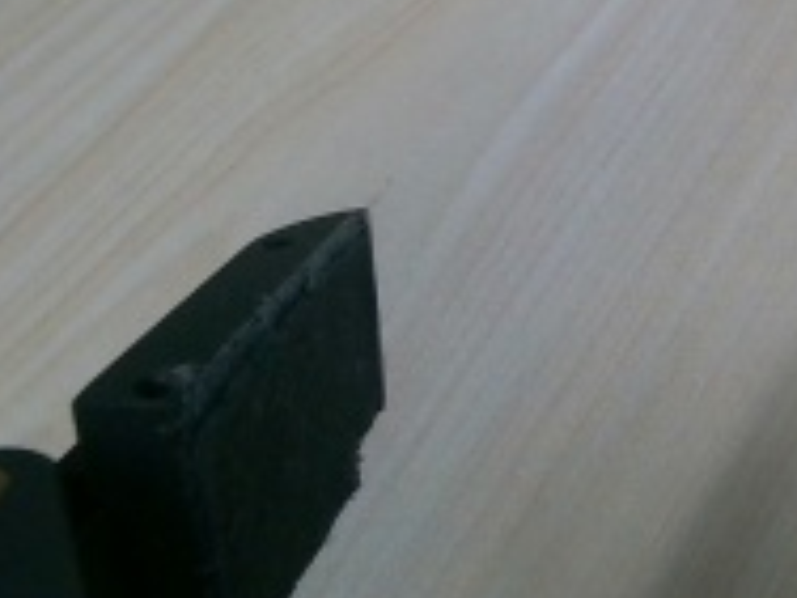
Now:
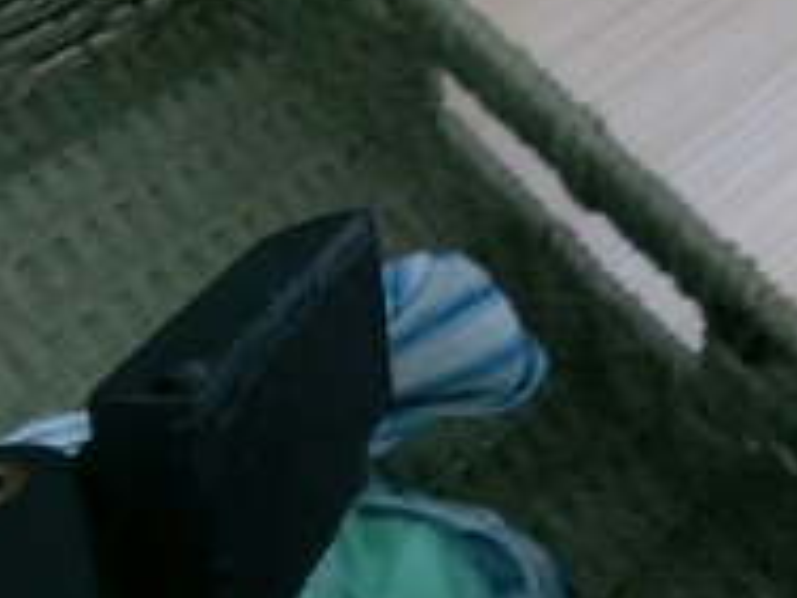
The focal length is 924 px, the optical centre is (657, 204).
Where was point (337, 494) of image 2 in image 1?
on the gripper
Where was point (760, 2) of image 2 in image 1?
out of view
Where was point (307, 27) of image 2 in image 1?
out of view
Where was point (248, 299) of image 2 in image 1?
on the gripper
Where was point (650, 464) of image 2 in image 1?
out of view
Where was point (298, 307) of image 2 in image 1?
on the gripper
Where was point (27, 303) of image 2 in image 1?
out of view
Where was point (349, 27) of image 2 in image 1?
out of view
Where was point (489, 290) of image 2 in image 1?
out of view
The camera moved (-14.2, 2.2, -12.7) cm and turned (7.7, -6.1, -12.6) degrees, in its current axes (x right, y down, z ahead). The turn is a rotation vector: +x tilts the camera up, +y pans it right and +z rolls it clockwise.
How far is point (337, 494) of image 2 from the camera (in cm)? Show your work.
Match in image 1: it moves with the camera, so can't triangulate
Estimated depth: about 8.7 cm
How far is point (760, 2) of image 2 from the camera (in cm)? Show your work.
Match in image 1: out of view, so can't triangulate
Estimated depth: about 32.6 cm
